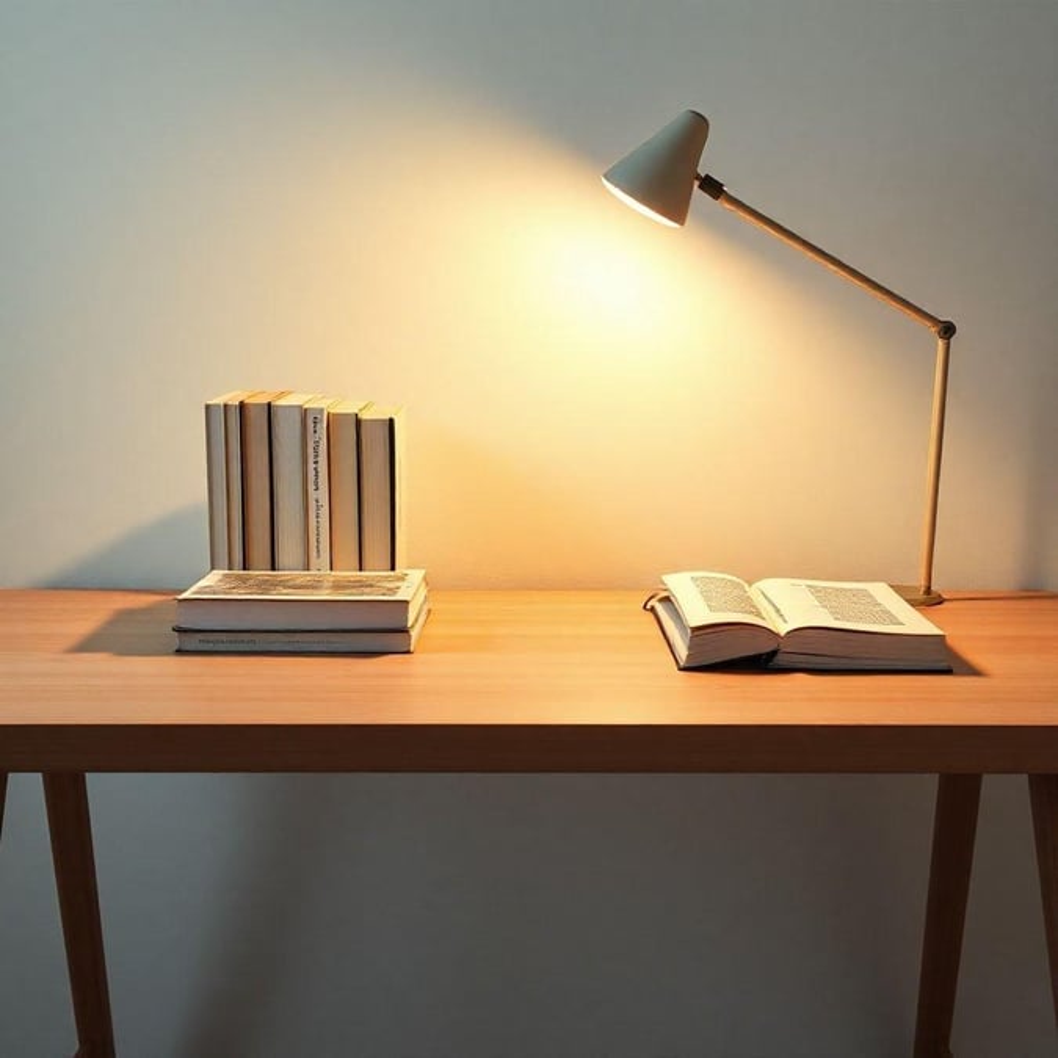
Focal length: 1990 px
Tell me the distance from the viewpoint to the open book at pixel [795, 624]. Round it.
Answer: 1.8 m
How long is the desk lamp from one end to the other? Round it.
Answer: 0.5 m
Estimate how far from the lens the closed book at pixel [303, 638] is. Round it.
Answer: 1.9 m
Longest visible extent of the closed book at pixel [303, 638]? Round it.
Answer: 0.2 m
From the image, estimate how long the open book at pixel [795, 624] really is. Round it.
Answer: 0.3 m
